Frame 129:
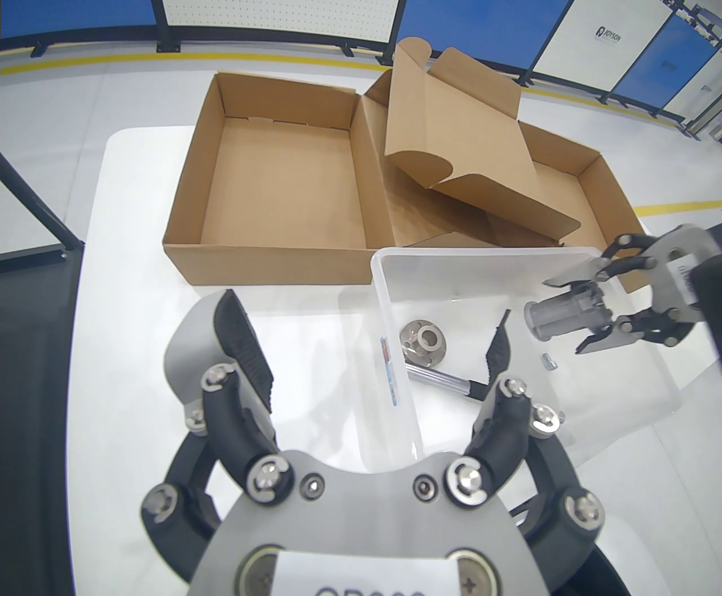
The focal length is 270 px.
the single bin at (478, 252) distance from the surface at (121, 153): 49.0 cm
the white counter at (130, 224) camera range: 31.8 cm
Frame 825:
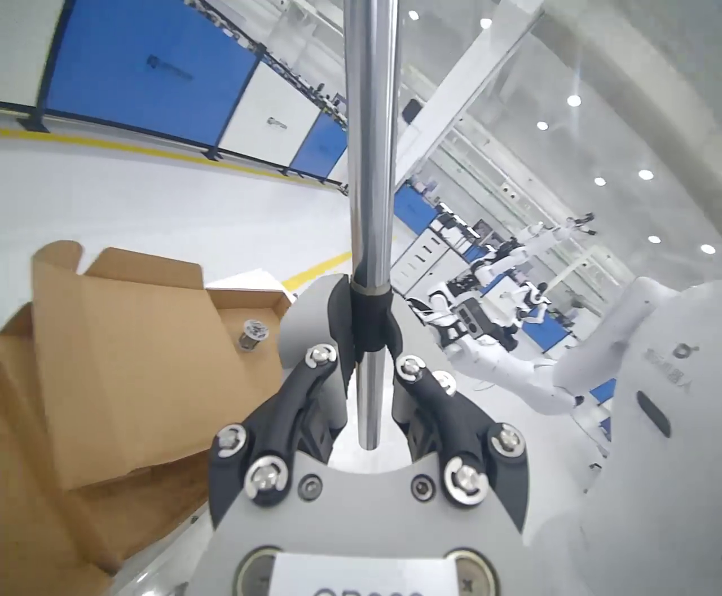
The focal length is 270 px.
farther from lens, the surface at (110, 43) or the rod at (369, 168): The surface at (110, 43)
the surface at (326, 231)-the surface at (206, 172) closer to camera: The surface at (206, 172)
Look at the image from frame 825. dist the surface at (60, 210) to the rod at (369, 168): 177.1 cm
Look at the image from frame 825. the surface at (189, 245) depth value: 158.7 cm
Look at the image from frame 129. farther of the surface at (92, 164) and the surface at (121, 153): The surface at (92, 164)
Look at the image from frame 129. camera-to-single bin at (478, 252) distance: 28.4 cm
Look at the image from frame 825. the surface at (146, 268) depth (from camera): 46.5 cm
